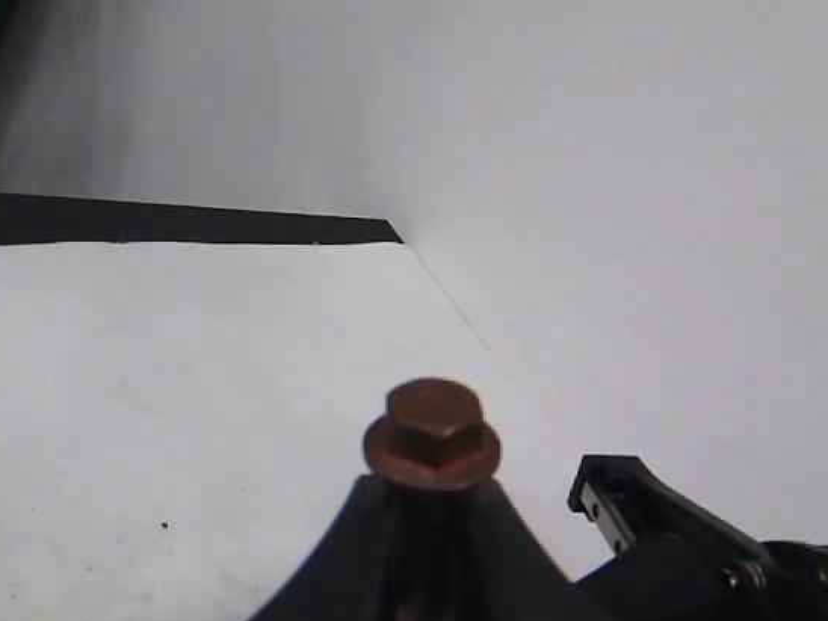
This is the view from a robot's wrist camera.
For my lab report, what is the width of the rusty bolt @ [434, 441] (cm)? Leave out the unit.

1.9

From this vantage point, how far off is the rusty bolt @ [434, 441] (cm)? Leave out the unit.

10.1

